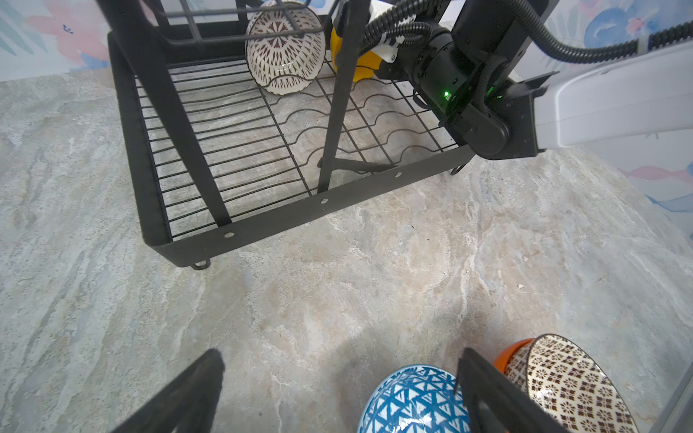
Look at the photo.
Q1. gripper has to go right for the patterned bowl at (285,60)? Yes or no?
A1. No.

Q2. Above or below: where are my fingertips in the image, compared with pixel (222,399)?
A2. Above.

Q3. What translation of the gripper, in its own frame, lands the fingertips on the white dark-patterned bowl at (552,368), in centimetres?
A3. 21.1 cm to the right / 14.1 cm down / 8.9 cm forward.

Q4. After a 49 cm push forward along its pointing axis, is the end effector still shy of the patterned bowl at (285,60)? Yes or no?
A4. No.

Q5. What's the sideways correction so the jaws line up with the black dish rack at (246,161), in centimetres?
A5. 12.0 cm to the left.

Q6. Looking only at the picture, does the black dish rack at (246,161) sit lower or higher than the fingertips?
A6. Higher.

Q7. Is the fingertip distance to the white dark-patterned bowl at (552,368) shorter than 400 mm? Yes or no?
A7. Yes.

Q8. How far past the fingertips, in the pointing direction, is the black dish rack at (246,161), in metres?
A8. 0.259 m.

